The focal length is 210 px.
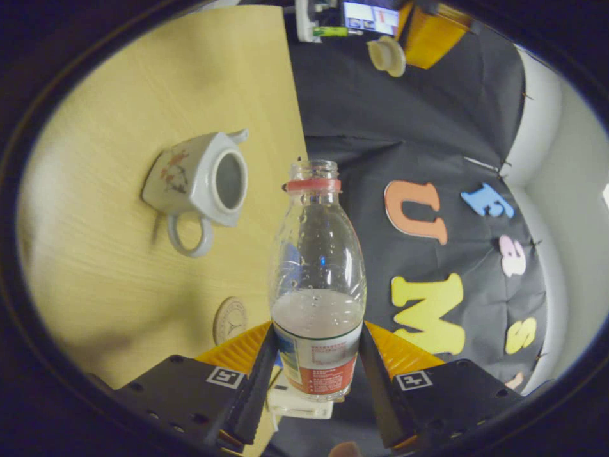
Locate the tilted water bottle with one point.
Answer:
(318,280)

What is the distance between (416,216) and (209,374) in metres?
0.878

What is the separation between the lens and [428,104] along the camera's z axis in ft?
2.099

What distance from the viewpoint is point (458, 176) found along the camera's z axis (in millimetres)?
949

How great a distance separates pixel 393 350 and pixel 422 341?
0.612 meters

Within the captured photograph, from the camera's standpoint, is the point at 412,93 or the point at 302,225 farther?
the point at 412,93

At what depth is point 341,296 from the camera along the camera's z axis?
0.334 ft

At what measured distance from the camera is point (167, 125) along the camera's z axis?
9.7 centimetres

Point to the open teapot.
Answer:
(199, 184)

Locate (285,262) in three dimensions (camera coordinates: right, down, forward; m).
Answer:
(-0.010, 0.020, 0.106)

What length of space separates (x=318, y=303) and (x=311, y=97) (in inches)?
35.46

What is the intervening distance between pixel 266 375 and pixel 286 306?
0.159ft

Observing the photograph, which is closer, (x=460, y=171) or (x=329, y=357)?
(x=329, y=357)

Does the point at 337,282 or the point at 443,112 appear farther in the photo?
the point at 443,112

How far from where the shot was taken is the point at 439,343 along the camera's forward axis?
1.534 feet

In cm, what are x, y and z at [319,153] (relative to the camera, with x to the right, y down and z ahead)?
(7.0, -43.1, 97.1)

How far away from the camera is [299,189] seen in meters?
0.107

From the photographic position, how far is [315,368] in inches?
3.98

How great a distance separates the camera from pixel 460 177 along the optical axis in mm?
951
